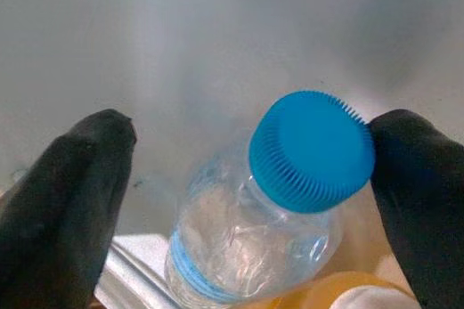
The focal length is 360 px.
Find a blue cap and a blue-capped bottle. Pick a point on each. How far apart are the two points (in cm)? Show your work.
Blue cap: pixel (312, 145), depth: about 8.0 cm
Blue-capped bottle: pixel (258, 229), depth: about 9.8 cm
Gap in the image plane: about 2.5 cm
Depth gap = 9.8 - 8.0 = 1.8 cm
Straight-line distance = sqrt(gap in the image plane^2 + depth gap^2) = sqrt(2.5^2 + 1.8^2) = 3.1 cm
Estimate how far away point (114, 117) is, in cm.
9.2
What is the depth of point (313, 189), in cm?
7.7
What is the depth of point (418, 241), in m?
0.077
